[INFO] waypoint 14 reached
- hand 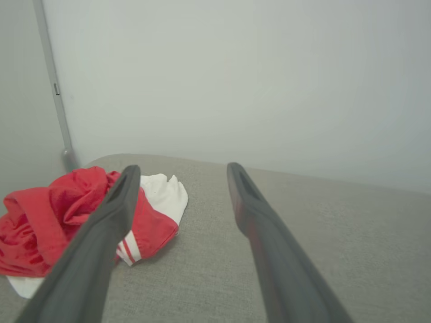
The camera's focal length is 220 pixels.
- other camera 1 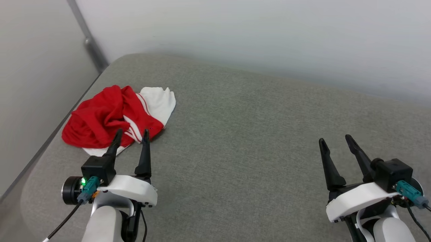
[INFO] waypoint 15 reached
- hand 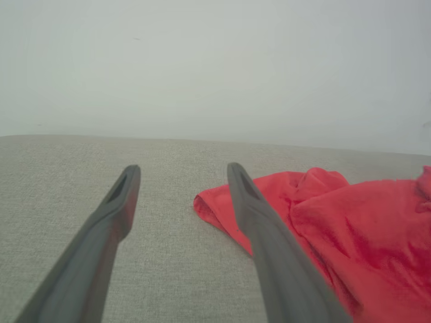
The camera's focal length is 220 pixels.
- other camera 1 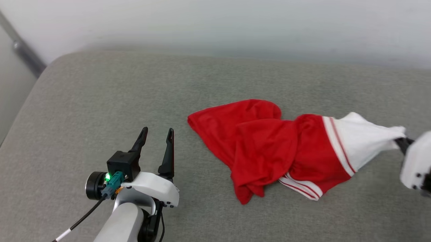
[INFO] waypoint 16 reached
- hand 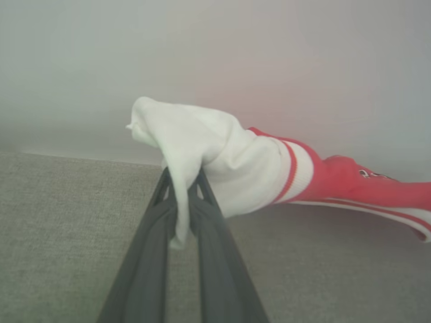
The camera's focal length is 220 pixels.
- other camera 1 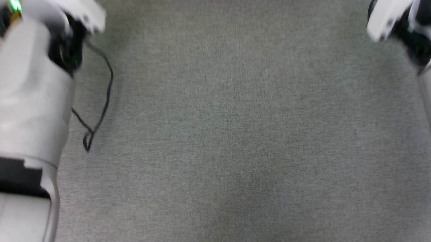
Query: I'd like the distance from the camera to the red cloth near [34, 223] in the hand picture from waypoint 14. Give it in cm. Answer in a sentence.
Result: I'd say 19.5 cm.
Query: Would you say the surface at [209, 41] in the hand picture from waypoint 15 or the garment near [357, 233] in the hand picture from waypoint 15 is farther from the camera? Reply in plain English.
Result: The surface at [209, 41] in the hand picture from waypoint 15, I'd say.
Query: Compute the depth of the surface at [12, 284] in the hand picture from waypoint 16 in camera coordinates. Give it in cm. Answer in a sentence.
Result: Its depth is about 12.4 cm.
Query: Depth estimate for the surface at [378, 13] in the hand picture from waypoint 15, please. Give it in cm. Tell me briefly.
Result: Maybe 51.1 cm.
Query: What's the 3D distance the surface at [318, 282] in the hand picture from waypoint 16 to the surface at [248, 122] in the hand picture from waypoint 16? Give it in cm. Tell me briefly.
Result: roughly 23.0 cm
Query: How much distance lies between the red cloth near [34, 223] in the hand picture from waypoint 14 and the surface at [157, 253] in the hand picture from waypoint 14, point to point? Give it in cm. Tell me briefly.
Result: roughly 13.6 cm
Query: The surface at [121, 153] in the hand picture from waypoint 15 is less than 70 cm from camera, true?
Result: Yep.
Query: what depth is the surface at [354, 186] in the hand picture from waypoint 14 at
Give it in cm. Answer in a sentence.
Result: It's 46.4 cm away.
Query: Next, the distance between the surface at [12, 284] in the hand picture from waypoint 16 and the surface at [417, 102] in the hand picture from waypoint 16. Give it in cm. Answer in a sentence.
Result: I get 52.8 cm.
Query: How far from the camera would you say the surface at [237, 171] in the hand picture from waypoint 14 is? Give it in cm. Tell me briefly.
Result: Approximately 9.7 cm.
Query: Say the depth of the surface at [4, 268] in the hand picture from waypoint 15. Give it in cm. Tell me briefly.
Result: 17.4 cm or so.
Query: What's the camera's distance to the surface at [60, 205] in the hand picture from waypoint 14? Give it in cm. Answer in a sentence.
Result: Its depth is about 22.5 cm.
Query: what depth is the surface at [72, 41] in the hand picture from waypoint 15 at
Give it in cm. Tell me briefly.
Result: Roughly 44.9 cm.
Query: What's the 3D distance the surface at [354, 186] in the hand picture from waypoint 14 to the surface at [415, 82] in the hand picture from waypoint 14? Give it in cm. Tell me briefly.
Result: Best guess: 32.9 cm.
